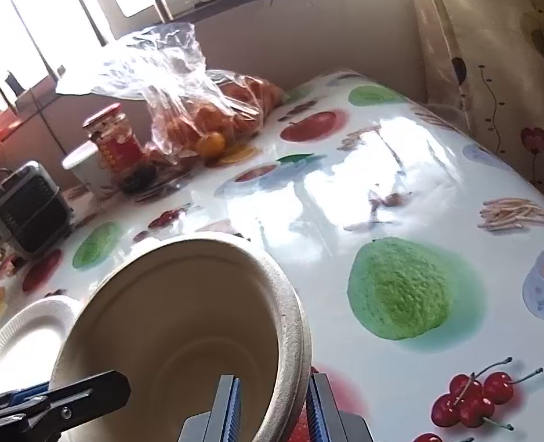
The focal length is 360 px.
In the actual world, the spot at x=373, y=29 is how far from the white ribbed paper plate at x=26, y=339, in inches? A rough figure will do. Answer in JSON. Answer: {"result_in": 31}
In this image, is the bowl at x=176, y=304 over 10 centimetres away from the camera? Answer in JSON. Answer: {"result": true}
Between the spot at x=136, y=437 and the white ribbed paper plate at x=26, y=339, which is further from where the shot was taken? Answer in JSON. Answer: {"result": "white ribbed paper plate at x=26, y=339"}
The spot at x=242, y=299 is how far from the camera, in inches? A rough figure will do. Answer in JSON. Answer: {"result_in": 6}
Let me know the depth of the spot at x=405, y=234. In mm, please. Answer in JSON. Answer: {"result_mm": 261}
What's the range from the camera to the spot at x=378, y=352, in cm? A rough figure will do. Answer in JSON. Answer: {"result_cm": 19}
